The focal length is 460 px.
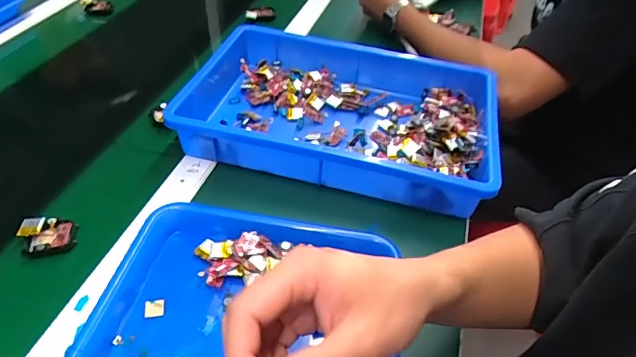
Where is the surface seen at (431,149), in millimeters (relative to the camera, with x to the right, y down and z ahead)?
(136, -34, 549)

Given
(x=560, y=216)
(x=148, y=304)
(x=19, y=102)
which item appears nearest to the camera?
(x=560, y=216)

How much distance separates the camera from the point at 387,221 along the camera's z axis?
0.51 meters

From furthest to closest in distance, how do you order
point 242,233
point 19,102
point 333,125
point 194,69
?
1. point 194,69
2. point 19,102
3. point 333,125
4. point 242,233

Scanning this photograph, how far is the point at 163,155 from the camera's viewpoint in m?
0.57

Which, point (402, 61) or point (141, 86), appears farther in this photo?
point (141, 86)

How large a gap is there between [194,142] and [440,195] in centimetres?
28.4

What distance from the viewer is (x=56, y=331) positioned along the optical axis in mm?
388

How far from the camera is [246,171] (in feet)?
1.77

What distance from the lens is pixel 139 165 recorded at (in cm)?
58.2

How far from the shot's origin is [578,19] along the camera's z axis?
1.865 ft

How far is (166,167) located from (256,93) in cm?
15.8

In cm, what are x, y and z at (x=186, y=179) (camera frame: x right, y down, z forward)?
(-15.0, 0.1, 52.5)

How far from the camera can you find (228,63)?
26.01 inches

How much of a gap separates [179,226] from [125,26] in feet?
2.96

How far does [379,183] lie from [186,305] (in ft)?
0.75

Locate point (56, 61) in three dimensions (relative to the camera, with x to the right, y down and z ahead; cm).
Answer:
(-70.3, -31.5, 123.5)

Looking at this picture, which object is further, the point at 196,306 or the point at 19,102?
the point at 19,102

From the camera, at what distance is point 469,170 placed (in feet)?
1.68

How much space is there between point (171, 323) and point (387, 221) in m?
0.25

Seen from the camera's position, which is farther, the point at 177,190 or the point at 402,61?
the point at 402,61

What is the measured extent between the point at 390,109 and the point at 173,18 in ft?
2.74

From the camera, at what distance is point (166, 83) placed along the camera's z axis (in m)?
1.38
